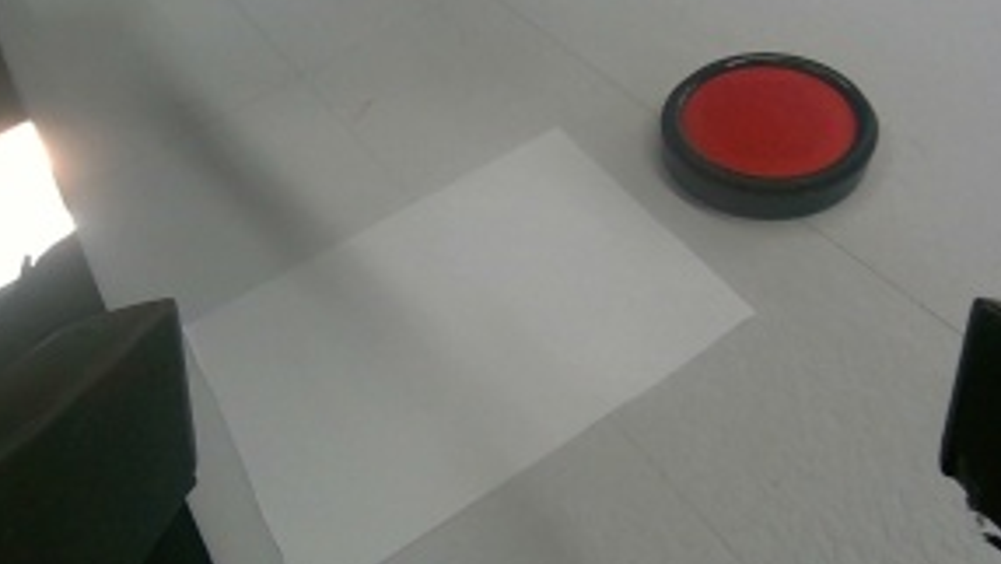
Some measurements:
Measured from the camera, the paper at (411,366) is 0.23 meters away.
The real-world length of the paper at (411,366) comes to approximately 0.14 meters.
